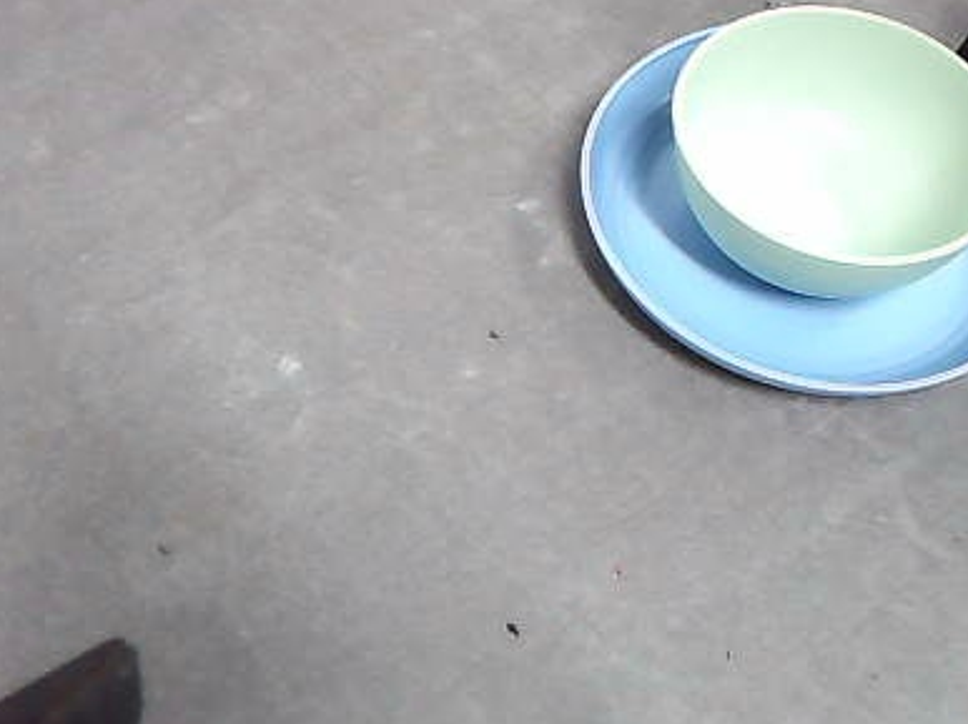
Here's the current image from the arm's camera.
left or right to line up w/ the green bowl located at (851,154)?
Right.
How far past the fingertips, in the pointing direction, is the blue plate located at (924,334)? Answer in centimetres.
34 centimetres.
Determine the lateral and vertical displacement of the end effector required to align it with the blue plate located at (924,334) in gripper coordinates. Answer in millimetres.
145 millimetres right / 69 millimetres down.
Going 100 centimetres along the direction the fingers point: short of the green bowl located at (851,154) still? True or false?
False.
